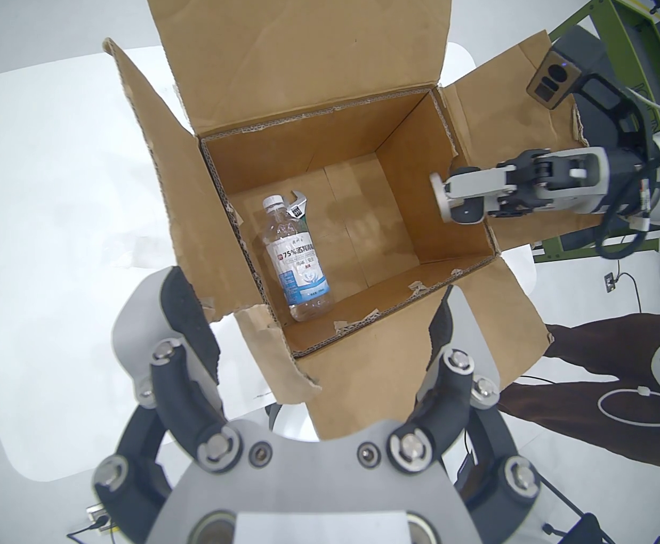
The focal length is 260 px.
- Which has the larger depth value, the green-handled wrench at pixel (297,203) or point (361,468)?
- the green-handled wrench at pixel (297,203)
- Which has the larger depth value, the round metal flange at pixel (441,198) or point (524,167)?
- the round metal flange at pixel (441,198)
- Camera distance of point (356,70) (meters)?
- roughly 0.261 m
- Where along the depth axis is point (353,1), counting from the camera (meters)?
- roughly 0.218 m
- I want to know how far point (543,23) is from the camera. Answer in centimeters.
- roughly 178.2 cm
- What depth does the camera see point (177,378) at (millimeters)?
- roughly 70 mm
